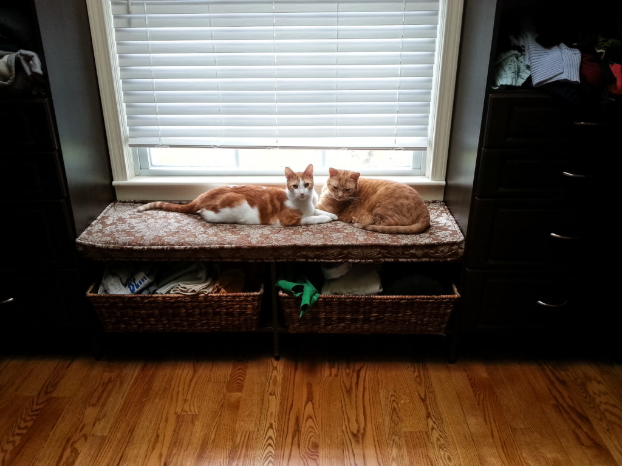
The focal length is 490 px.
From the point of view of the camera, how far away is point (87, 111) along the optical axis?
1.90 metres

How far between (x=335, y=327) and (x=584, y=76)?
1.21 meters

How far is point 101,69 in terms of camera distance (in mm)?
1966

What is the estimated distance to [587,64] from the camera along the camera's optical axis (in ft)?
5.06

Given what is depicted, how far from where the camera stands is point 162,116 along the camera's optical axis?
2.10 metres

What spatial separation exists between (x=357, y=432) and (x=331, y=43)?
1.47 metres

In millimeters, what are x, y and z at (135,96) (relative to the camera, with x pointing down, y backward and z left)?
(-572, -2061, 737)

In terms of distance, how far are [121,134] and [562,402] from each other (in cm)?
204

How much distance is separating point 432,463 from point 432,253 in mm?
705

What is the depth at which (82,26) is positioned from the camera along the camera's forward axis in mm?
1847

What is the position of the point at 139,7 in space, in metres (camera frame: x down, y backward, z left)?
(-0.88, -1.92, 0.67)

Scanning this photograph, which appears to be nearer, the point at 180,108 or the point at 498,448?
the point at 498,448

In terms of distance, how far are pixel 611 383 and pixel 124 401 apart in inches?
73.1

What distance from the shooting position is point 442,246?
179cm

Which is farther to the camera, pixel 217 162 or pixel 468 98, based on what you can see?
pixel 217 162

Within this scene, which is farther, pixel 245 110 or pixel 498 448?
pixel 245 110

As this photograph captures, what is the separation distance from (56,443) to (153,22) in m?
1.58

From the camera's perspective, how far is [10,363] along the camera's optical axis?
2.01 meters

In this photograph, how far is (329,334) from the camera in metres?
2.08

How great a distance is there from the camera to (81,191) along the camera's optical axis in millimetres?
1849

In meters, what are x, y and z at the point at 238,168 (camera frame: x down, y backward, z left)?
(-0.29, -2.24, 0.33)
